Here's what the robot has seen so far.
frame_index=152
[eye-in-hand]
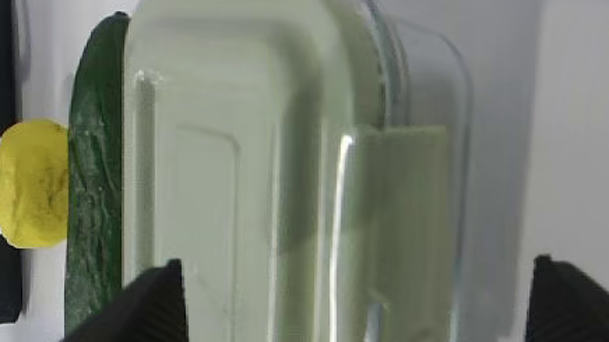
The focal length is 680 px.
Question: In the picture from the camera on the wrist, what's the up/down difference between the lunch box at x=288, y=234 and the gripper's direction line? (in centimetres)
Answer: up 0.3 cm

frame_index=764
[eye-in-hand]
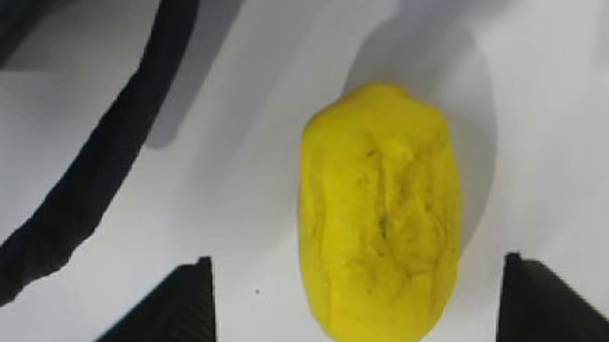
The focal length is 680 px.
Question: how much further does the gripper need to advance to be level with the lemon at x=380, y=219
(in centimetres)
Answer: 5.0 cm

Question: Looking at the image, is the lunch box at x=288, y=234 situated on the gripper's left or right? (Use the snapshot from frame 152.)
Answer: left

